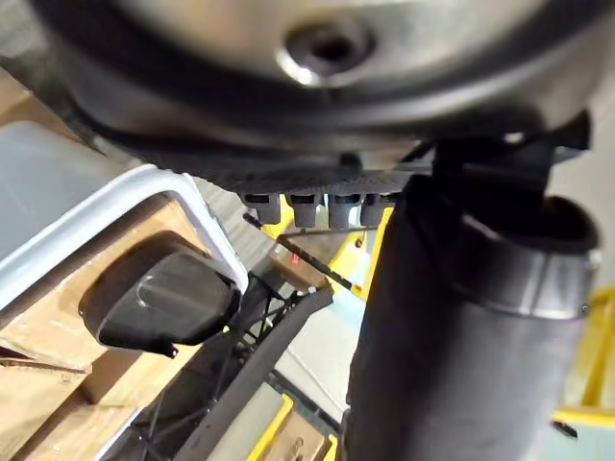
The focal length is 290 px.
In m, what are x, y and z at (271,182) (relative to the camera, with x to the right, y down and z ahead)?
(-0.013, -0.017, 0.078)

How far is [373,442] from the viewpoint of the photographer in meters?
0.06

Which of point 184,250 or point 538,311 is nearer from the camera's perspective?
point 538,311

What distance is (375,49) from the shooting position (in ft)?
0.12

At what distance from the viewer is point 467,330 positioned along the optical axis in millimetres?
44

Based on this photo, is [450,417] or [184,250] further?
[184,250]

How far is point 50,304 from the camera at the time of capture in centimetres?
32.1

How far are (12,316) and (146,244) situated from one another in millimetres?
144

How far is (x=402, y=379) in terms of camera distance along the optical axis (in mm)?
54

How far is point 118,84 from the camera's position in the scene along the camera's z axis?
44 millimetres

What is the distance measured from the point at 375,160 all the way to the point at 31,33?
0.90 m

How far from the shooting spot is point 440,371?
4.8 cm

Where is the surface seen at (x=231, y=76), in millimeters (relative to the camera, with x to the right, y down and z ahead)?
(-13, -25, 43)

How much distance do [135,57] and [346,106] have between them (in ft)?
0.10

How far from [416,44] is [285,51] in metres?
0.02

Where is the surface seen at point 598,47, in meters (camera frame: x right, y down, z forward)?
(0.036, -0.026, 0.036)

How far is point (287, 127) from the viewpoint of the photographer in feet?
0.16

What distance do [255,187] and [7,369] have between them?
0.42 metres

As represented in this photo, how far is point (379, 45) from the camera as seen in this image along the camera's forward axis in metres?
0.04

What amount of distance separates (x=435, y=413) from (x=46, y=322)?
1.423 ft

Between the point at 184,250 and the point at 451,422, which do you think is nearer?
the point at 451,422
